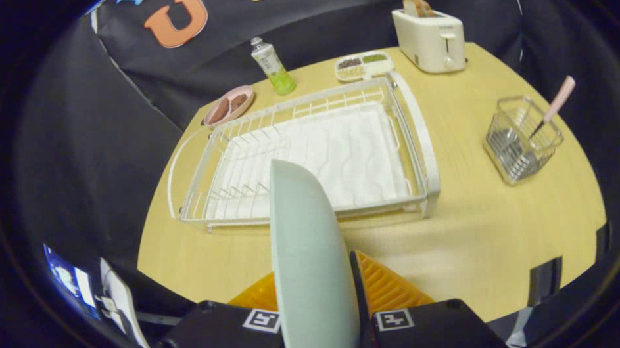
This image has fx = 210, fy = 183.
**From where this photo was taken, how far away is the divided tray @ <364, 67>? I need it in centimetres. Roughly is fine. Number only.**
51

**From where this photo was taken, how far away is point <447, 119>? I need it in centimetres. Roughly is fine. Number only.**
32

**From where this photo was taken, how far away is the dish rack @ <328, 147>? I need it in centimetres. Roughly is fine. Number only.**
37

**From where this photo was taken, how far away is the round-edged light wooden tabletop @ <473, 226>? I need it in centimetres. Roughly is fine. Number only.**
20

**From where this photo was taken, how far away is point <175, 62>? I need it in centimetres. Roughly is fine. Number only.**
63

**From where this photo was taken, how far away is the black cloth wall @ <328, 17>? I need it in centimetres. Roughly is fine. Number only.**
49

